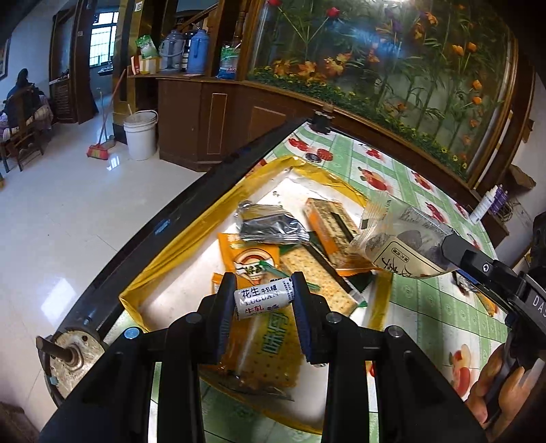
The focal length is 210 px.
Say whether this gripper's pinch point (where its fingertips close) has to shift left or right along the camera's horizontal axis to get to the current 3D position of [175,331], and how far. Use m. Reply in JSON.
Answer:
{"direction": "left", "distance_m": 0.033}

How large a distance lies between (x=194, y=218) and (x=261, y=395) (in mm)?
194

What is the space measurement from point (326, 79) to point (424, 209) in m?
1.063

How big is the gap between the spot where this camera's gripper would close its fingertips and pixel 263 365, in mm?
63

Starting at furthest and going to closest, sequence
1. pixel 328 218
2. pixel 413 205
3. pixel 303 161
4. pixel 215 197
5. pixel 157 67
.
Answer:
pixel 157 67 → pixel 413 205 → pixel 303 161 → pixel 215 197 → pixel 328 218

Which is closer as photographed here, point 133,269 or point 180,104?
point 133,269

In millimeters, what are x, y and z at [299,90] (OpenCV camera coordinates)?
(233, -836, 1116)

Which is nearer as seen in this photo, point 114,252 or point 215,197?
point 215,197

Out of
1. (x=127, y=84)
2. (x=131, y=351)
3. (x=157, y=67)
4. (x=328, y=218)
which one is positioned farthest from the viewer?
(x=127, y=84)

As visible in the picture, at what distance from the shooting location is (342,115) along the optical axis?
3.570 ft

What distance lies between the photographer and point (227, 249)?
7.81 inches

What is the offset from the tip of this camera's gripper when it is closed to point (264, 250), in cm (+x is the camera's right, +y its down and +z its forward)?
(0.2, -1.0, 6.5)

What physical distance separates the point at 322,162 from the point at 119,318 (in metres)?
0.435

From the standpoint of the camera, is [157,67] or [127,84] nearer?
[157,67]

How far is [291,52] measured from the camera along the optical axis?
99.4cm

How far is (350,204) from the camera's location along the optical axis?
30.0cm

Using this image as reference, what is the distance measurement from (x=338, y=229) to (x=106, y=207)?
1493 millimetres

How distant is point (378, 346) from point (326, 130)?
61.7 cm

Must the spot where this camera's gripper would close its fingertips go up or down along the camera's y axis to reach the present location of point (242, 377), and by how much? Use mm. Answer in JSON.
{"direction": "down", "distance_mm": 68}

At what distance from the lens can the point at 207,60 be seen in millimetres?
1104

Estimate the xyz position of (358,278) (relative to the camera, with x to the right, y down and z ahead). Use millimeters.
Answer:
(104, 60, 206)

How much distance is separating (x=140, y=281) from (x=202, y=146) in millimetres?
1495

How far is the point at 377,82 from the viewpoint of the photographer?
93.2 cm

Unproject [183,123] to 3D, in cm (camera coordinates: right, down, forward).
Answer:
(-57.4, -73.0, 132.8)

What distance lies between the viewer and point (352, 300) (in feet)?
0.592

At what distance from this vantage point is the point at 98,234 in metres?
1.002

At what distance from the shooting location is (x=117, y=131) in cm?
167.7
